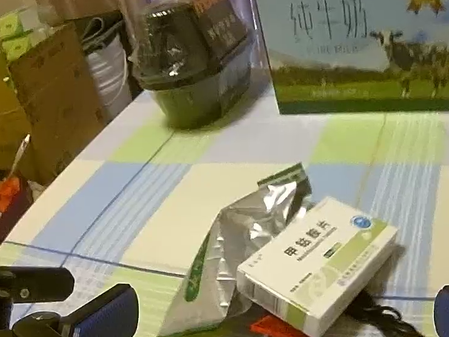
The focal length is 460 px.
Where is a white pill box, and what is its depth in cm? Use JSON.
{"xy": [306, 276], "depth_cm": 31.4}
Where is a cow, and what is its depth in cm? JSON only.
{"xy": [410, 60], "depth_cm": 51.8}
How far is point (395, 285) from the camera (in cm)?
35.0
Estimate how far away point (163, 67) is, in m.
0.56
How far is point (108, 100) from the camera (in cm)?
154.6
